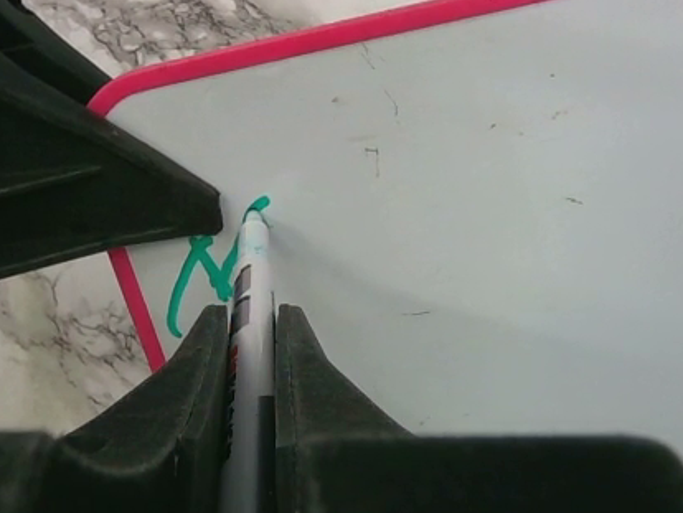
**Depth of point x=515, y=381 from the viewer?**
Roughly 205 mm from the viewpoint.

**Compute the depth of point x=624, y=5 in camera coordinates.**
Looks like 160 mm.

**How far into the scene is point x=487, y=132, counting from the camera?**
Maybe 174 mm.

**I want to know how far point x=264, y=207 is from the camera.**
184 mm, roughly.

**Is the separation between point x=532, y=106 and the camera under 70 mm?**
no

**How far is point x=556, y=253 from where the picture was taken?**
Maybe 188 mm.

